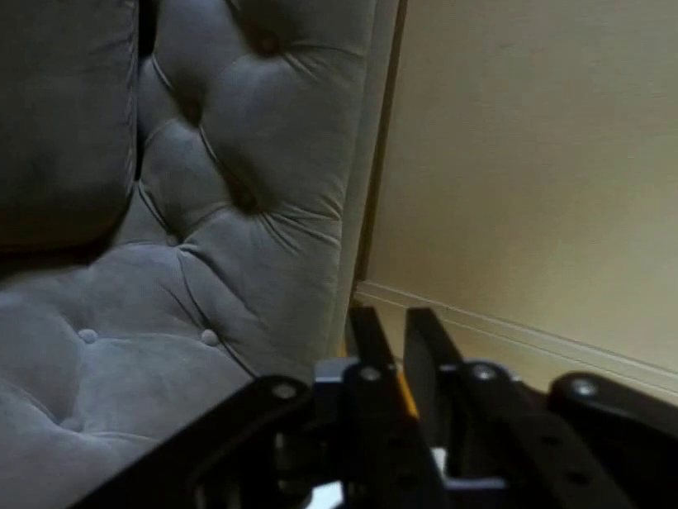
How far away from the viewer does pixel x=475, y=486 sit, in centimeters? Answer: Pixel x=475, y=486 sits about 9.8 centimeters away.
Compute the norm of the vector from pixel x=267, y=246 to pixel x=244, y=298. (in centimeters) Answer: About 6.3 centimeters.
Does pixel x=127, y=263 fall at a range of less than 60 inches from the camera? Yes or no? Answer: Yes
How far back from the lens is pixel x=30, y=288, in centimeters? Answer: It's roughly 64.0 centimeters from the lens.
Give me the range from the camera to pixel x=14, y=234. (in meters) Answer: It's about 0.639 meters away.
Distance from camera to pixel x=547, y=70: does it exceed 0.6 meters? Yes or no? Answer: Yes
